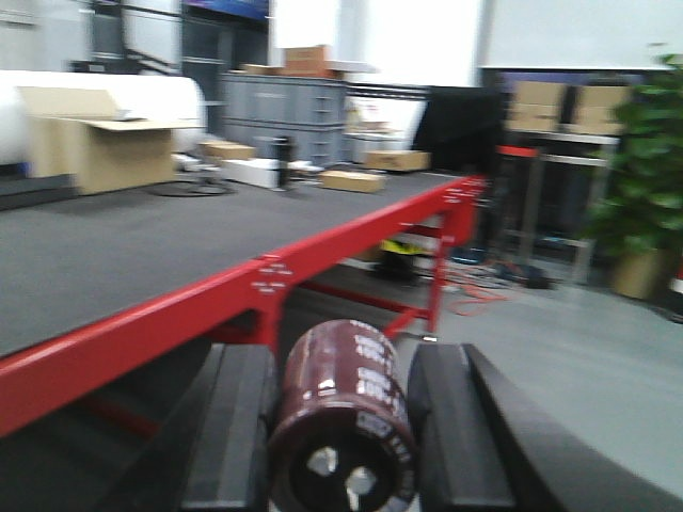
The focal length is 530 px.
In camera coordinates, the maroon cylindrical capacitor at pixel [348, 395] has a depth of 10 cm.
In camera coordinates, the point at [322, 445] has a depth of 10 cm.
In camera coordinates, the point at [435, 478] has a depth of 8 cm.
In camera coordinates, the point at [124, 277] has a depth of 100 cm.
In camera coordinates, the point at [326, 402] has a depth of 10 cm.
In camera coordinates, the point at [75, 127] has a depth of 151 cm.
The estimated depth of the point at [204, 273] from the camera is 105 cm.
